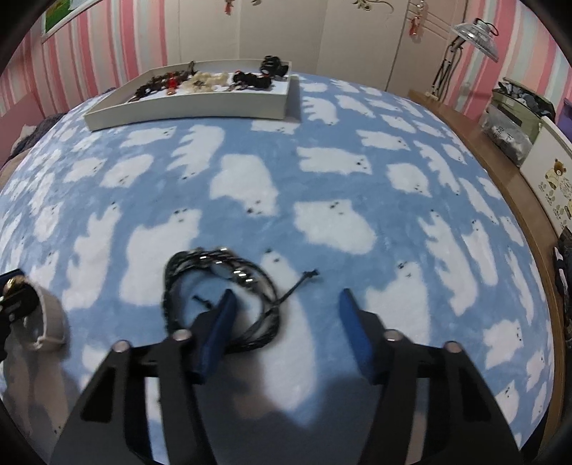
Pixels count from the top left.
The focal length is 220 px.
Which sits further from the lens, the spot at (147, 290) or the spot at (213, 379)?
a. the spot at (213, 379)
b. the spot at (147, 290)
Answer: b
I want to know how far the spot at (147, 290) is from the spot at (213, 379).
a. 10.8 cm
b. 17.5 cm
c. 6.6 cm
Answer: c
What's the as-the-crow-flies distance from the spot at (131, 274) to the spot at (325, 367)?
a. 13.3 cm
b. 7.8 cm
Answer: a
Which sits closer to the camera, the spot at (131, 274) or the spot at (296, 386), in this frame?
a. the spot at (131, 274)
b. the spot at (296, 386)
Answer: b
